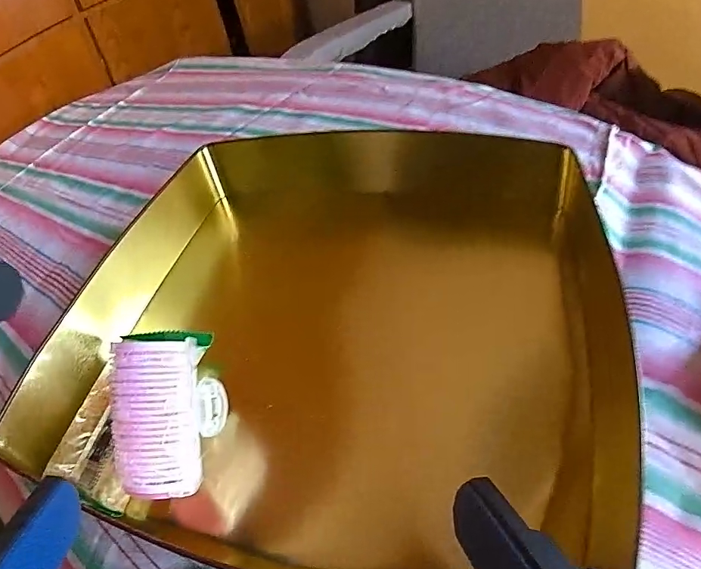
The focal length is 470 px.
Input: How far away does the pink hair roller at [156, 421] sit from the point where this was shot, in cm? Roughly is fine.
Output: About 17 cm.
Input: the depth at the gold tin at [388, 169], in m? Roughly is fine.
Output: The depth is 0.33 m.
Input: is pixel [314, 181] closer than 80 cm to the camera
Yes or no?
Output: Yes
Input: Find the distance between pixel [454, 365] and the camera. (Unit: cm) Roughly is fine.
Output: Close to 24 cm.
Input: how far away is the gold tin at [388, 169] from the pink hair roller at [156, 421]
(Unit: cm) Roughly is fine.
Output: Somewhere around 24 cm.
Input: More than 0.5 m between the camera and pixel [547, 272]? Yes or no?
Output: No
